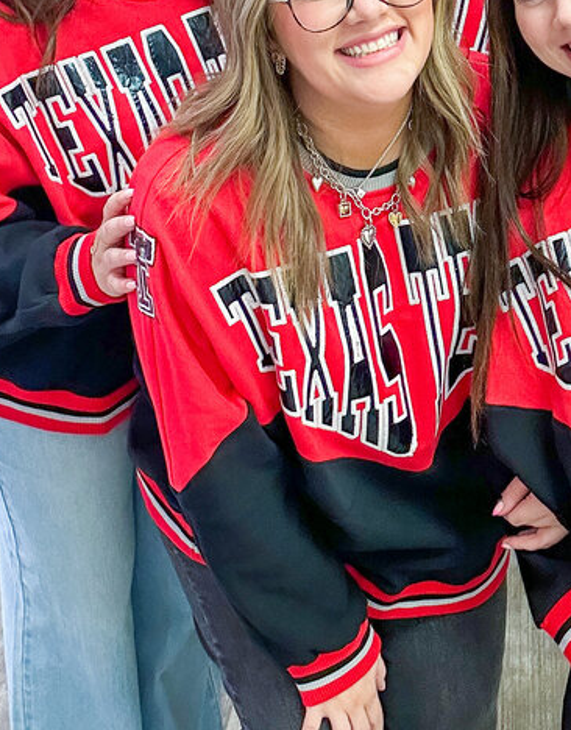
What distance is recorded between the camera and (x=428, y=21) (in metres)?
1.32

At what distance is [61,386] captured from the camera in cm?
165

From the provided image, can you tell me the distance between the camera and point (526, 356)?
4.43 feet

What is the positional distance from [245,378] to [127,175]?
0.34 metres

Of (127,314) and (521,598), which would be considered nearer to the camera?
(127,314)

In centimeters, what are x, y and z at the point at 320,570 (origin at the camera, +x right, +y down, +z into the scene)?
(4, 22, 143)

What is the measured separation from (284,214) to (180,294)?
138 mm

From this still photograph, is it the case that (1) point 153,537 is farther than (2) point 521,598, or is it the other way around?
(2) point 521,598

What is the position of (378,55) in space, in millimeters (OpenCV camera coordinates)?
(93, -314, 1291)

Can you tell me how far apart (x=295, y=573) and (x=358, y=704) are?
0.18m

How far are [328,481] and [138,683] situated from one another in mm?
642

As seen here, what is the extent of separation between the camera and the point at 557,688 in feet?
7.89

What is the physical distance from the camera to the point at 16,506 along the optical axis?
1751 mm

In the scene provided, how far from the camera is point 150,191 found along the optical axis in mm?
1365

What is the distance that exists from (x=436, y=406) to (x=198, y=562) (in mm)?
340

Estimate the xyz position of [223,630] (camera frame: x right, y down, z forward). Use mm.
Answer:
(-68, 302, 1526)

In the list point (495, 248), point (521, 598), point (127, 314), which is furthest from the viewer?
point (521, 598)

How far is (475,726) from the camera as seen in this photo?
5.15 feet

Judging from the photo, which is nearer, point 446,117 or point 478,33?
point 446,117

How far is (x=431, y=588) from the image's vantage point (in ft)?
5.01

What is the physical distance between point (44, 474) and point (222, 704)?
88 centimetres

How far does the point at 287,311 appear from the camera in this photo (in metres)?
1.36

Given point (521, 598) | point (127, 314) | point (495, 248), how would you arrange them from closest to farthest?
1. point (495, 248)
2. point (127, 314)
3. point (521, 598)
